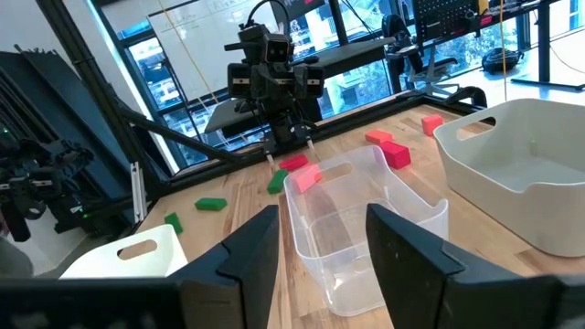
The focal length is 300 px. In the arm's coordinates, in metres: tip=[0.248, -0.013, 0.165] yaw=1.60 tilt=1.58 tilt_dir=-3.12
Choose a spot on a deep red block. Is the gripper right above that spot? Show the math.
Deep red block: pixel (397, 153)
Going straight down, the gripper lands: below the image
Gap right in the image ≈ 0.118 m
Gap up in the image ≈ 0.372 m
Image right, in the arm's axes = (cos(yaw), sin(yaw)) = (cos(1.60), sin(1.60)) = (-0.029, 1.000)
Image up, in the arm's axes = (-sin(yaw), cos(yaw)) = (-1.000, -0.029)
Move = gap right × image right + gap up × image up = 0.118 × (-0.029, 1.000) + 0.372 × (-1.000, -0.029) = (-0.375, 0.107) m
New position = tip + move = (0.248, -0.013) + (-0.375, 0.107) = (-0.127, 0.094) m
Distance to move = √((-0.375)² + 0.107²) = 0.390 m
Lined up (within 0.02 m)? 0.390 ≥ 0.02, so no
